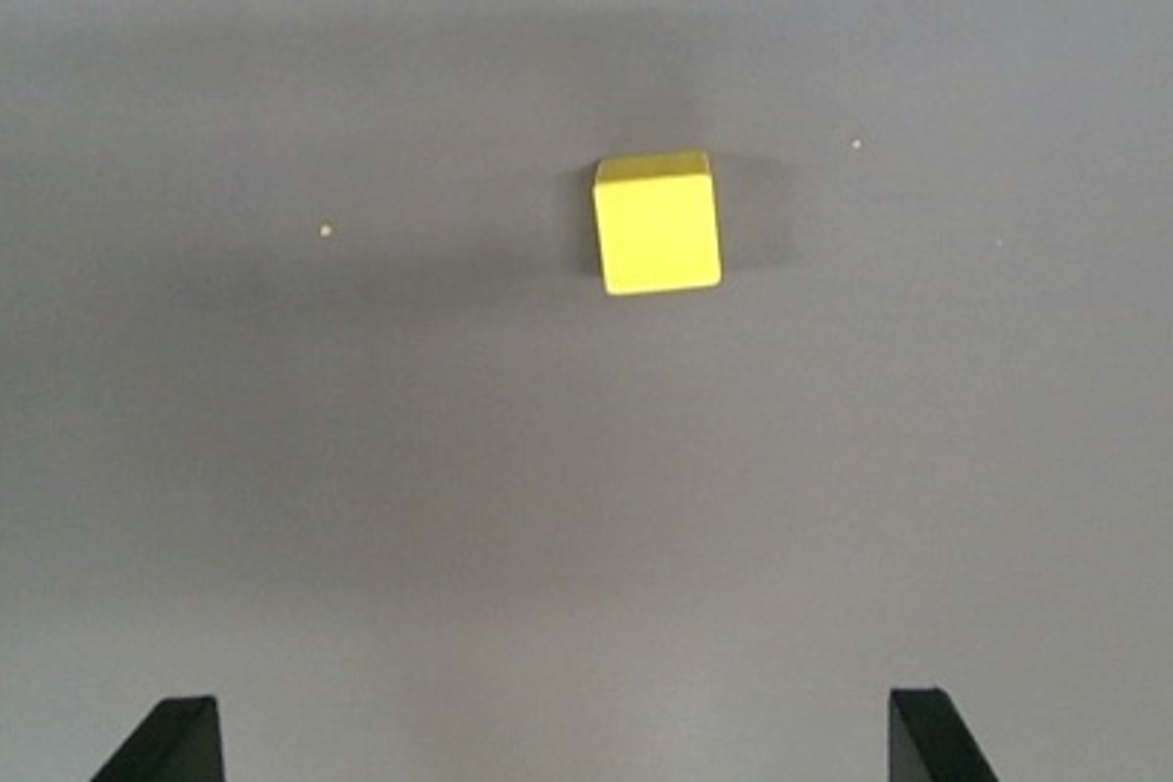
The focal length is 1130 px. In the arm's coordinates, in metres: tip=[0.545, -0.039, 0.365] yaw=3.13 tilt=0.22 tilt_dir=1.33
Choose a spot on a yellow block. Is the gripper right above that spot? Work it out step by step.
Yellow block: at (655, 202)
Where the gripper would land: (637, 192)
Error right in the image ≈ 0.008 m
Error up in the image ≈ -0.005 m
Image right, in the arm's axes = (cos(yaw), sin(yaw)) = (cos(3.13), sin(3.13)) = (-1.000, 0.012)
Image up, in the arm's axes = (-sin(yaw), cos(yaw)) = (-0.012, -1.000)
Move = error right · image right + error up · image up = 0.008 · (-1.000, 0.012) + (-0.005) · (-0.012, -1.000) = (-0.008, 0.005) m
Goal = tip + move = (0.545, -0.039) + (-0.008, 0.005) = (0.537, -0.034) m
Distance to move = √((-0.008)² + 0.005²) = 0.009 m
Lined up (within 0.02 m)? 0.009 < 0.02, so yes
